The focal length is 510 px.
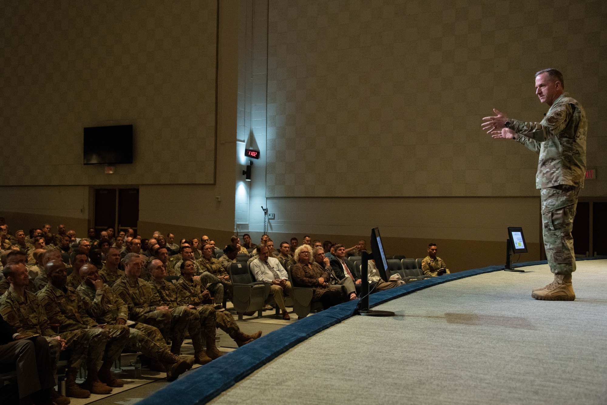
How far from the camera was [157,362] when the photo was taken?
488cm

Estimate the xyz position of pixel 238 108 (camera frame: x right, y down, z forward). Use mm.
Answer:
(-1747, -2521, 13688)

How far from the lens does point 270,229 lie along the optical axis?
13.8 meters

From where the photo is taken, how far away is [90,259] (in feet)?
21.1

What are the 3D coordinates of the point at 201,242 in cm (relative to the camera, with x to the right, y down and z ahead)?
(-219, 86, 1095)

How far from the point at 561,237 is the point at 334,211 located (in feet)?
31.9

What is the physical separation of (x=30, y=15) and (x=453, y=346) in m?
18.5

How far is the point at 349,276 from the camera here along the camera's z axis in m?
7.36

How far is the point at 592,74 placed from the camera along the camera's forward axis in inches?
435

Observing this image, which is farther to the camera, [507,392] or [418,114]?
[418,114]

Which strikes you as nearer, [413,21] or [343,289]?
[343,289]

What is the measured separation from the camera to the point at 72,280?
18.5 ft

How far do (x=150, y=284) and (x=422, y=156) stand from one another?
27.6 feet

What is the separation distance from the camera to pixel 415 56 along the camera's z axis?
1241 centimetres

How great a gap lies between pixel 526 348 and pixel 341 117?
36.5 ft

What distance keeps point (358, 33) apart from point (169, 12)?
223 inches

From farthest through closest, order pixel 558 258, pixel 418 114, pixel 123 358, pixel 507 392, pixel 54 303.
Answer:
pixel 418 114
pixel 123 358
pixel 54 303
pixel 558 258
pixel 507 392

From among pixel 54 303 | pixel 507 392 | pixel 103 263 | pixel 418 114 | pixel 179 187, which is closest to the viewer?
pixel 507 392

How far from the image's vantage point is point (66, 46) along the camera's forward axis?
639 inches

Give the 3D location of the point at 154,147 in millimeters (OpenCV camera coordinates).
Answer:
(-4306, -1592, 14852)

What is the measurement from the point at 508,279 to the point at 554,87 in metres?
2.31

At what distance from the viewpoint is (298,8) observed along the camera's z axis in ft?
44.5
